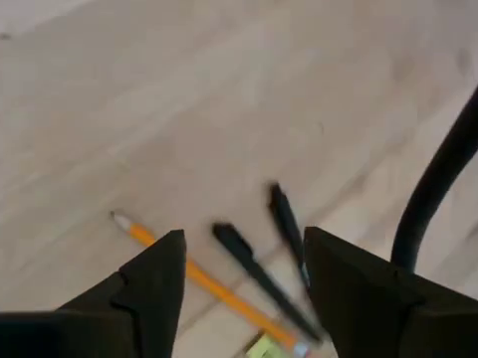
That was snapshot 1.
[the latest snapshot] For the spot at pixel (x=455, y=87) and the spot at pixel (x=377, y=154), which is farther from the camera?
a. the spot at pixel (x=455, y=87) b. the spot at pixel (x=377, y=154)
a.
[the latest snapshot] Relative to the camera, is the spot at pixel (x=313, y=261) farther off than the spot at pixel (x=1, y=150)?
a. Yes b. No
b.
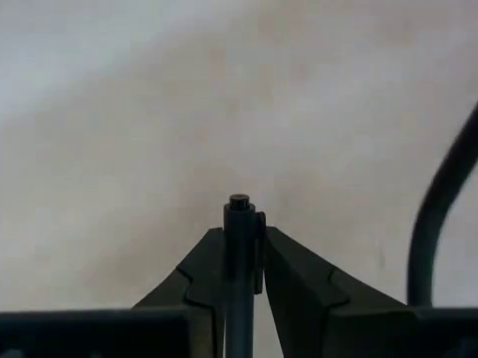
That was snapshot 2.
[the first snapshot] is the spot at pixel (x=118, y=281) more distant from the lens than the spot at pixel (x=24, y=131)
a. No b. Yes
a.
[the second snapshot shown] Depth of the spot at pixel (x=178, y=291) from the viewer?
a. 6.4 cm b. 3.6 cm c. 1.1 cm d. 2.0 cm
a.
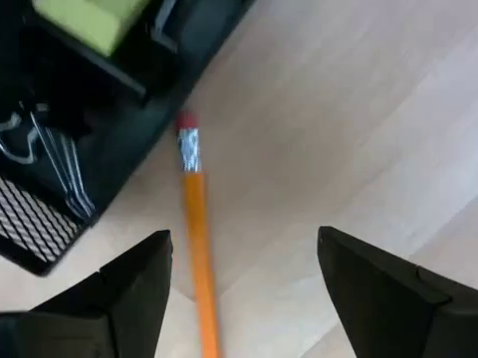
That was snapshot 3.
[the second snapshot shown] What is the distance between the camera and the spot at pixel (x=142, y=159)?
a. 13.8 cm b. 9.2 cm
a.
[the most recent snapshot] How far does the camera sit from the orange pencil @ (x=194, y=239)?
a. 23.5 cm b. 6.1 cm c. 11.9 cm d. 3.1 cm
c.
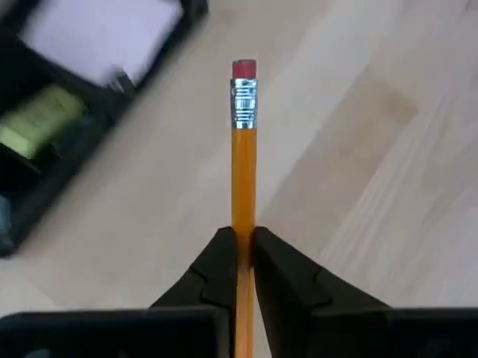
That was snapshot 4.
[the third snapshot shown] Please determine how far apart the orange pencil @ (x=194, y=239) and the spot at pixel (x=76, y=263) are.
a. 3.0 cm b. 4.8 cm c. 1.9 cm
b.
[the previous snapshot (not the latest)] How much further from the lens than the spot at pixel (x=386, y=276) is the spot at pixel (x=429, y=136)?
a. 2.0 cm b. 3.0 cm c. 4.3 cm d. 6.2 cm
c.
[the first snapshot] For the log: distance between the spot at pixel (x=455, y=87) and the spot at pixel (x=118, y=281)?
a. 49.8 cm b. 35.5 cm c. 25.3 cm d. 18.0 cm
b.
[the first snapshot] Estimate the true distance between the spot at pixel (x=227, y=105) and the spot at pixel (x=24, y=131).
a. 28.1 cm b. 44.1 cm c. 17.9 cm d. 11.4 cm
d.
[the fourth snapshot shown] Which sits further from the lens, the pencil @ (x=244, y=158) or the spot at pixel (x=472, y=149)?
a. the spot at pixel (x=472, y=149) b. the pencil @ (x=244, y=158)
a.
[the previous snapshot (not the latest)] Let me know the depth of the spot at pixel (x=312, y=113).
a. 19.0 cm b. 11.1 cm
b.
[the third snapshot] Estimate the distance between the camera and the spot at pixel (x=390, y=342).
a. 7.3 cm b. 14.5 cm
a.
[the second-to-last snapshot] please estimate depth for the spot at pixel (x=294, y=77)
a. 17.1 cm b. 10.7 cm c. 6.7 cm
b.
